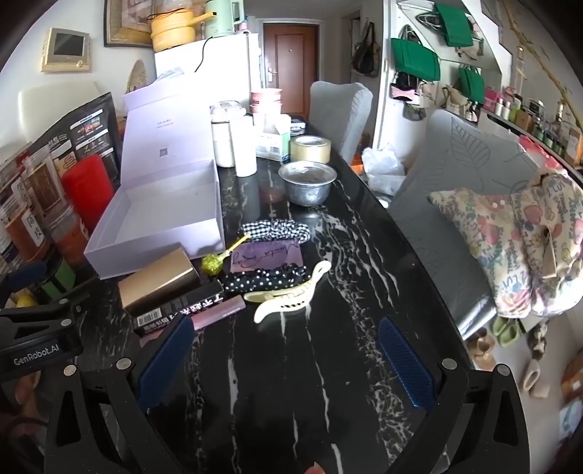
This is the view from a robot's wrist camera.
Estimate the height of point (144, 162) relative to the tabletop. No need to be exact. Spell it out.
Eight centimetres
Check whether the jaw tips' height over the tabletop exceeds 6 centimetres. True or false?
True
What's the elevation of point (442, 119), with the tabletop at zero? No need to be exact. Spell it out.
Seventeen centimetres
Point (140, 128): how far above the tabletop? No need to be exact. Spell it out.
Fifteen centimetres
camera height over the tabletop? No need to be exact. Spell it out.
Twenty-two centimetres
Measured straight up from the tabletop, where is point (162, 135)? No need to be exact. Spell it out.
Twelve centimetres
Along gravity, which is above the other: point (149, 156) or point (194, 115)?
Point (194, 115)
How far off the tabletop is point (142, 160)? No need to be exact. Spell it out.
Nine centimetres
